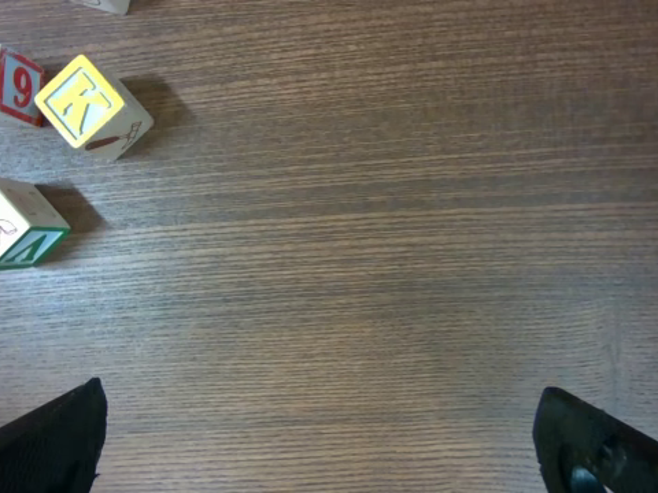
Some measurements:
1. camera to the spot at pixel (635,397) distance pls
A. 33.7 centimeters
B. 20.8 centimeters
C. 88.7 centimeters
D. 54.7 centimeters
B
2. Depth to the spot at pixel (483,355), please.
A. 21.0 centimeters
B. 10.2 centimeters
A
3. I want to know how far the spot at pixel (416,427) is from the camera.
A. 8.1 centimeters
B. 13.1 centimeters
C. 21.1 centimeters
C
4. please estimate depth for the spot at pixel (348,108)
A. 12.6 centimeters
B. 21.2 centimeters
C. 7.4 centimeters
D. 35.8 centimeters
B
